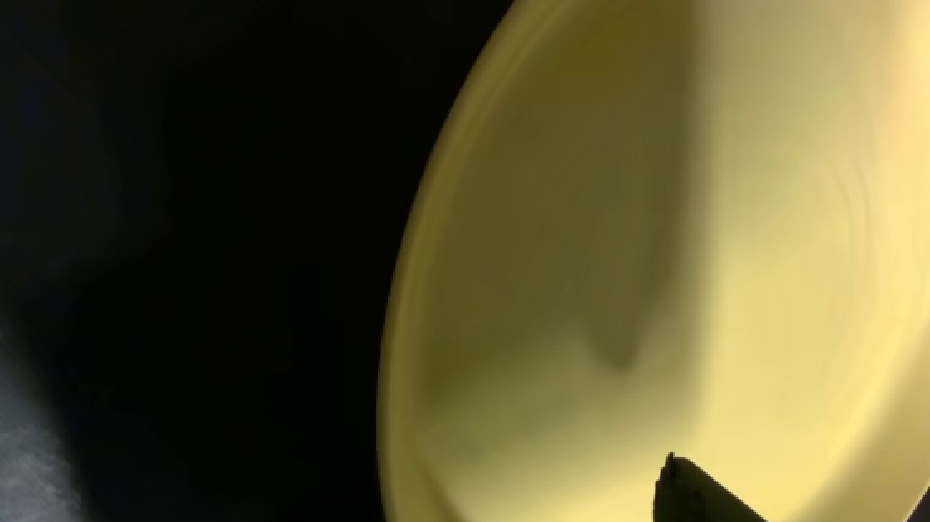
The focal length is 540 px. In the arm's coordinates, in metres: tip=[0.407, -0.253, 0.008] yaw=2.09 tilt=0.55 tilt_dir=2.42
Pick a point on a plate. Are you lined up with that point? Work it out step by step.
Plate: at (721, 249)
Spot straight below the gripper: (481, 465)
Error right in the image ~ 0.058 m
Error up in the image ~ 0.037 m
Image right, in the arm's axes = (cos(yaw), sin(yaw)) = (cos(2.09), sin(2.09)) = (-0.496, 0.868)
Image up, in the arm's axes = (-sin(yaw), cos(yaw)) = (-0.868, -0.496)
Move = error right * image right + error up * image up = 0.058 * (-0.496, 0.868) + 0.037 * (-0.868, -0.496) = (-0.061, 0.032) m
Target = tip + move = (0.407, -0.253) + (-0.061, 0.032) = (0.346, -0.221) m
Distance to move = sqrt((-0.061)**2 + 0.032**2) = 0.069 m
Lined up (within 0.02 m)? 0.069 >= 0.02, so no
